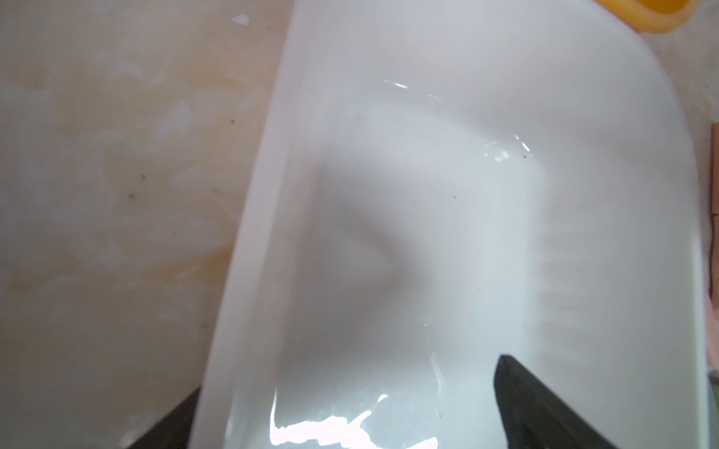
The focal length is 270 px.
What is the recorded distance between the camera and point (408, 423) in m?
0.128

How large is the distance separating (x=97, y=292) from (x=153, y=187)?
0.127 feet

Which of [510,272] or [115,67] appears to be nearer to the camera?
[115,67]

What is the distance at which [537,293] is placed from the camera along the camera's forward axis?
154 mm

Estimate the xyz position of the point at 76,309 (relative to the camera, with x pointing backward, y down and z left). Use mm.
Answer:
(-97, 27, 97)

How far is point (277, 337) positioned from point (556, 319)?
15.2 centimetres

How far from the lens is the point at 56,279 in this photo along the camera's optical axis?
9.6cm

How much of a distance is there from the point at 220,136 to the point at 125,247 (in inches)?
2.05

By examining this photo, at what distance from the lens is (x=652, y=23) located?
4.02 inches

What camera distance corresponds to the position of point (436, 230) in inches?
5.44

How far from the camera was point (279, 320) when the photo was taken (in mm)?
115

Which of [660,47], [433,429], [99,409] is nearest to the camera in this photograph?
[99,409]

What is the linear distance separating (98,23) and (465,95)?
160 millimetres

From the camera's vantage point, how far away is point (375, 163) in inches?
5.09

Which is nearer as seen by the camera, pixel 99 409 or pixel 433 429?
pixel 99 409

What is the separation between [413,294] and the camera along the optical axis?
0.132 meters

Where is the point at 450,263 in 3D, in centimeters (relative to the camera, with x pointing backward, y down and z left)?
(-14.0, 1.9, -4.8)

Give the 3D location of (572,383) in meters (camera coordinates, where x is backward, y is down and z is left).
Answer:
(-0.145, 0.081, -0.117)

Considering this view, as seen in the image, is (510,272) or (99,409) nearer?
(99,409)

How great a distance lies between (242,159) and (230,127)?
13mm

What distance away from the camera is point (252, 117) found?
0.389ft

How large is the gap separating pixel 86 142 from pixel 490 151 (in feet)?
0.593

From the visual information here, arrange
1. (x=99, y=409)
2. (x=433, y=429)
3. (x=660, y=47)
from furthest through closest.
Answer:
1. (x=660, y=47)
2. (x=433, y=429)
3. (x=99, y=409)
